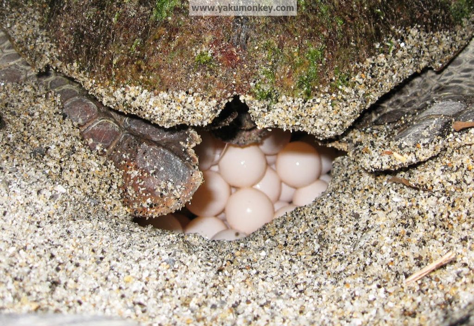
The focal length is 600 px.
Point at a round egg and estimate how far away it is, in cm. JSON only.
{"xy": [248, 210], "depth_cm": 51.8}
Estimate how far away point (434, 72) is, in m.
0.47
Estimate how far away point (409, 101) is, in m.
0.46
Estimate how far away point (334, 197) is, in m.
0.44
